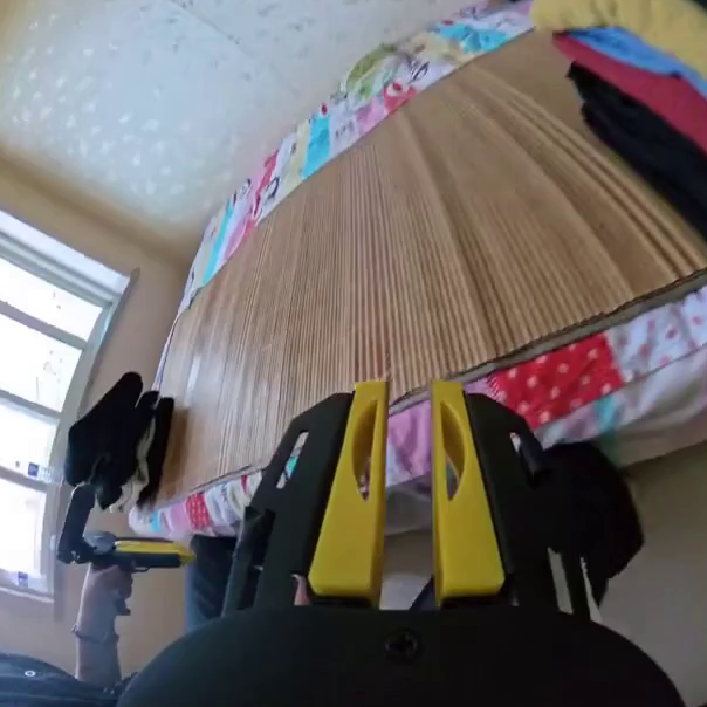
the depth at the surface at (594, 406)?
[1] 2 inches
[2] 8 inches
[3] 4 inches
[4] 5 inches
Answer:
[2]
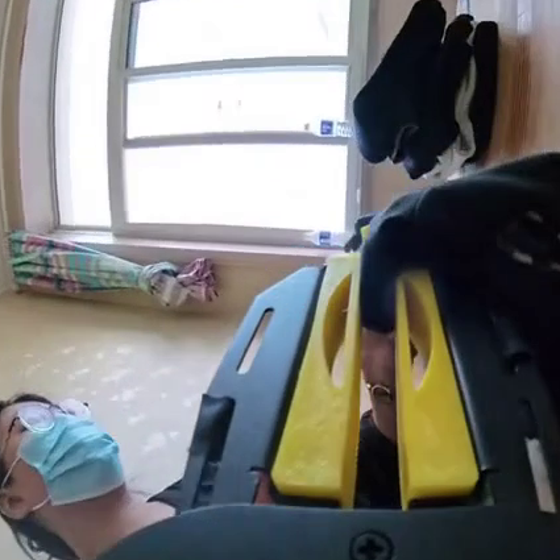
the depth at the surface at (131, 204)?
[1] 45 inches
[2] 77 inches
Answer:
[2]
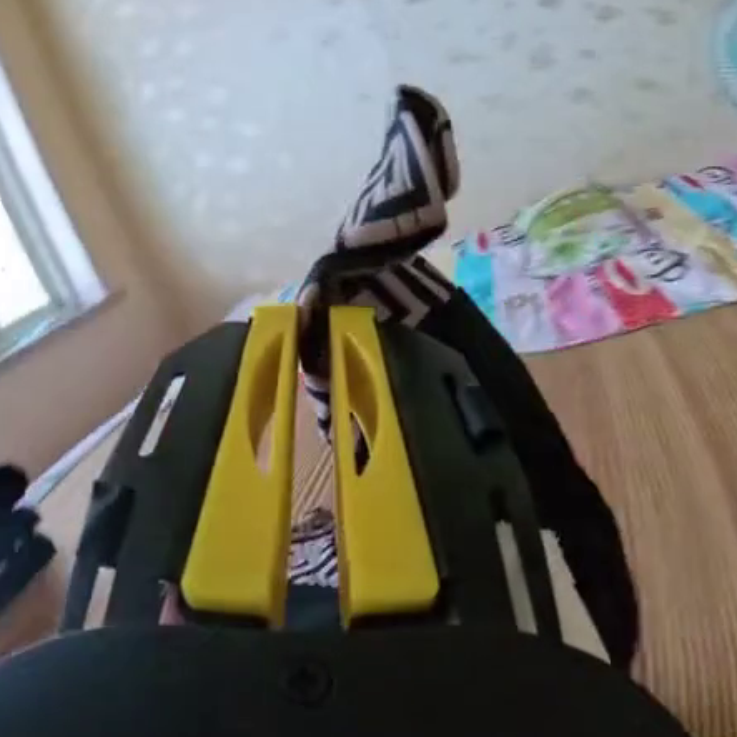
the depth at the surface at (598, 140)?
[1] 289 inches
[2] 44 inches
[3] 83 inches
[4] 155 inches
Answer:
[2]
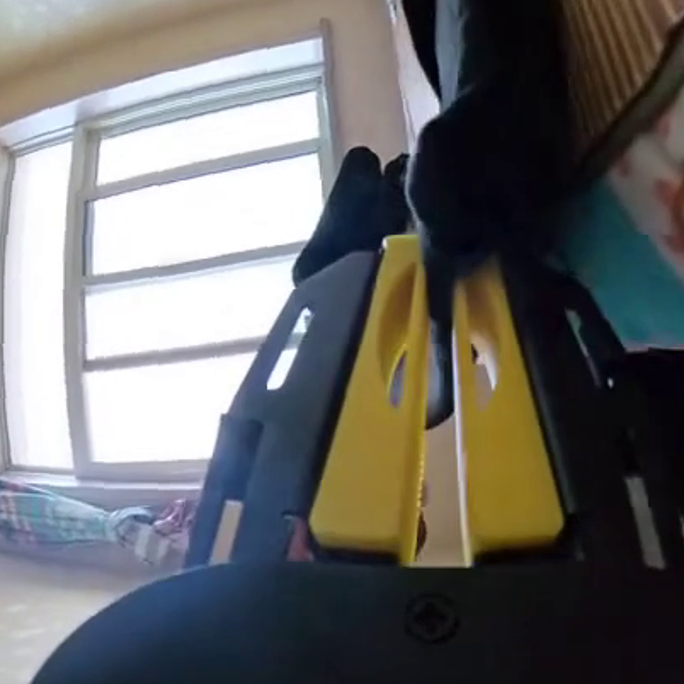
the depth at the surface at (157, 475)?
[1] 74 inches
[2] 23 inches
[3] 41 inches
[4] 134 inches
Answer:
[1]
